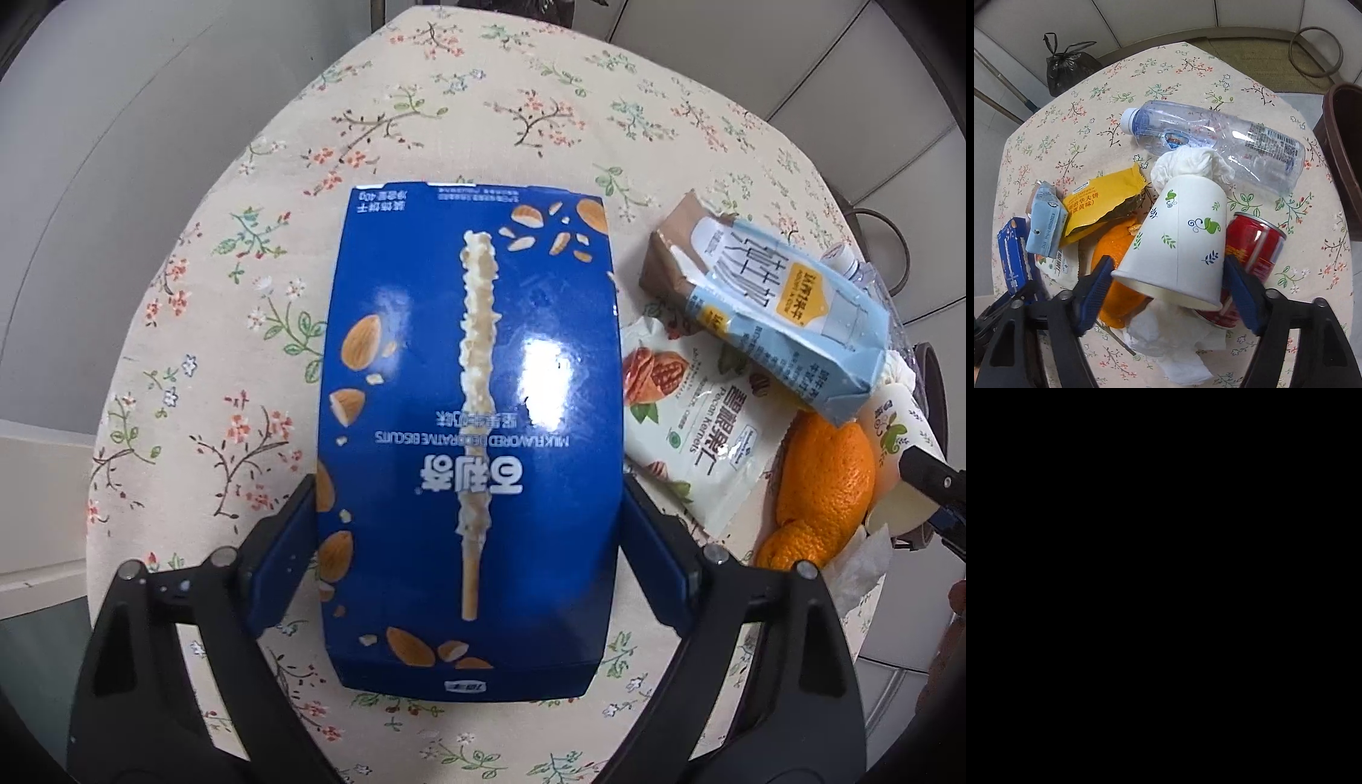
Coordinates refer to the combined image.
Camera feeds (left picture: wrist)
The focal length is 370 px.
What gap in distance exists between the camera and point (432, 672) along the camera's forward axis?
3.33 inches

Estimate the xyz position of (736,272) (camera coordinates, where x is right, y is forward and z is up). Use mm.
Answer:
(114, 121, 45)

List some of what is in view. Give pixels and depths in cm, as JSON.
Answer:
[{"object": "glossy blue cardboard biscuit box", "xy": [471, 434], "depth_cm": 10.0}]

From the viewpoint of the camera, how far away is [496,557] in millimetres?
93

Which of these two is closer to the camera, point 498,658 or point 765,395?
point 498,658

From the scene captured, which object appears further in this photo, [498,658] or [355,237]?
[355,237]

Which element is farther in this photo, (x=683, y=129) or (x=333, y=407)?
(x=683, y=129)

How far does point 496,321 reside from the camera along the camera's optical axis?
0.346 feet

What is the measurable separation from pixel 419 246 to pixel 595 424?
0.076 m

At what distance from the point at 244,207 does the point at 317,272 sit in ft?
0.207

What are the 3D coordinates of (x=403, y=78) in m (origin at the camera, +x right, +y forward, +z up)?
(-0.035, 0.156, 0.171)

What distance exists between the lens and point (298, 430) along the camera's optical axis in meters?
0.129

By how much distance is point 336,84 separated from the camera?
157 millimetres

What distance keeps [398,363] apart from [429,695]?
4.23 inches

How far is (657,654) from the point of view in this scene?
0.393 ft

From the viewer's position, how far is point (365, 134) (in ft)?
0.490

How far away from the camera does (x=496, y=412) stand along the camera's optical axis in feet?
0.331

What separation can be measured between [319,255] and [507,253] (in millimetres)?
81
